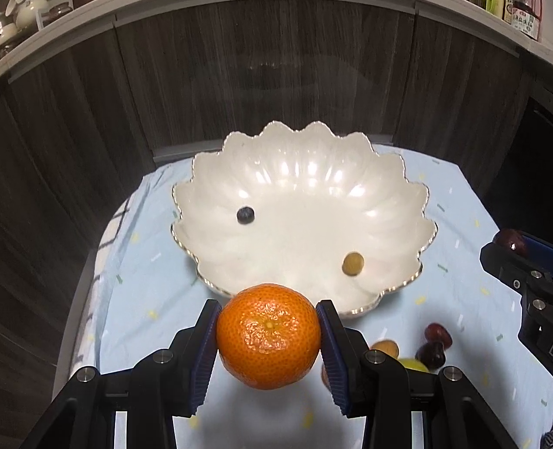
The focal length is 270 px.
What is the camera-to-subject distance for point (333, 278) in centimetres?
27.1

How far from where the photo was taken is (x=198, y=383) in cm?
6.8

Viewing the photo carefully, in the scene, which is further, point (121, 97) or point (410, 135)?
point (410, 135)

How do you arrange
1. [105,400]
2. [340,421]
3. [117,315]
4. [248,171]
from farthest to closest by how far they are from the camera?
[248,171] > [117,315] > [340,421] > [105,400]

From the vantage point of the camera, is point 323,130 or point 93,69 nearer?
point 323,130

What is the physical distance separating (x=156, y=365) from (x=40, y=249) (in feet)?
2.601

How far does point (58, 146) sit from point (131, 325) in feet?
1.903

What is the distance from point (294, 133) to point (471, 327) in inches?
13.31

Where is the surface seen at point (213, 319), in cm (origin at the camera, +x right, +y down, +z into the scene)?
(-2.5, 3.7, 9.9)

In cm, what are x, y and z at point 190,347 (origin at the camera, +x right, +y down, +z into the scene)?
(-2.8, 4.0, 7.8)

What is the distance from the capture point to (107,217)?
2.312 feet

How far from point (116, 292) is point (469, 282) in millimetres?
415

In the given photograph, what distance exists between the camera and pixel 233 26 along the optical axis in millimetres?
389

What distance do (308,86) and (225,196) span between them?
0.322 meters

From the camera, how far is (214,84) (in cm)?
47.3

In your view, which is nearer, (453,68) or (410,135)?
(453,68)

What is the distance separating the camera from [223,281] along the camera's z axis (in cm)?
22.8

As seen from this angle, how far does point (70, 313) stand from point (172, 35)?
835 mm

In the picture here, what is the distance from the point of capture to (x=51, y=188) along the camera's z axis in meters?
0.589

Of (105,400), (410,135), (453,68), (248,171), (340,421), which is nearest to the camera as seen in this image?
(105,400)

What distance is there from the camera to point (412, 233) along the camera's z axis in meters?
0.264

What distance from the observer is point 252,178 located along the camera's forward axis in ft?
1.175

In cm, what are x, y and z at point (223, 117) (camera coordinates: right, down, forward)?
(-11.1, -22.9, 53.2)
